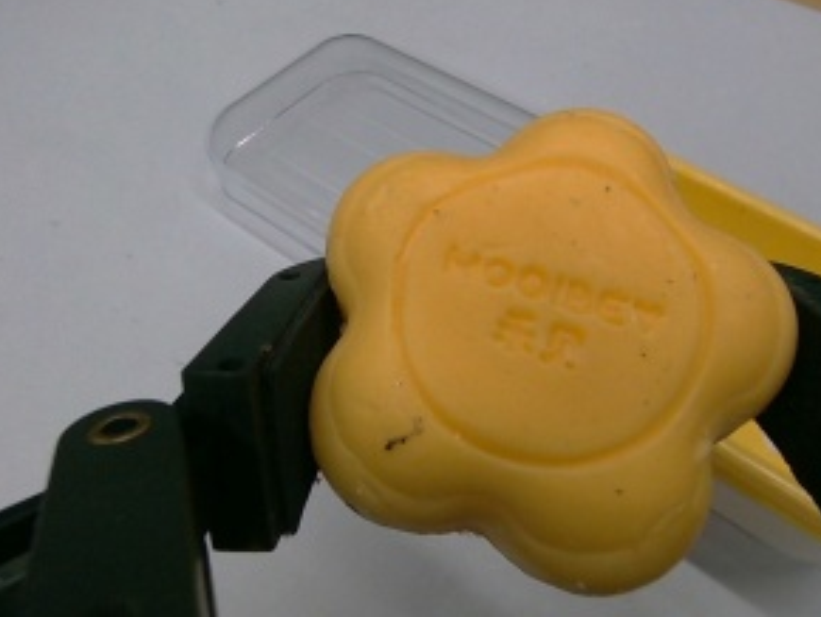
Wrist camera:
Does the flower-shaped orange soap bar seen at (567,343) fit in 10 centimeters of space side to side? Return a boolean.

True

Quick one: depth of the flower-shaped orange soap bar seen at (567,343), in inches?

Roughly 2.5 inches

